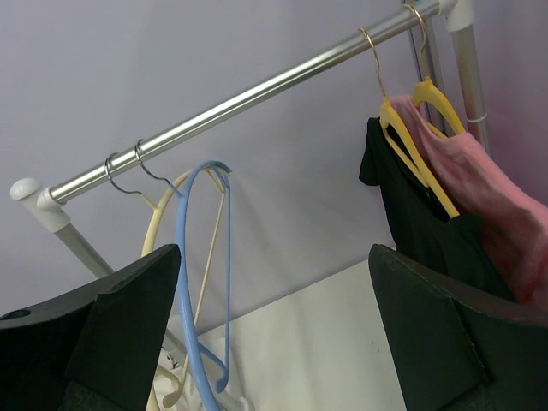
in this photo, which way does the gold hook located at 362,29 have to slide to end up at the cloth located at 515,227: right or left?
right
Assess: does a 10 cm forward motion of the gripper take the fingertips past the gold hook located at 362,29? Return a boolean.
false
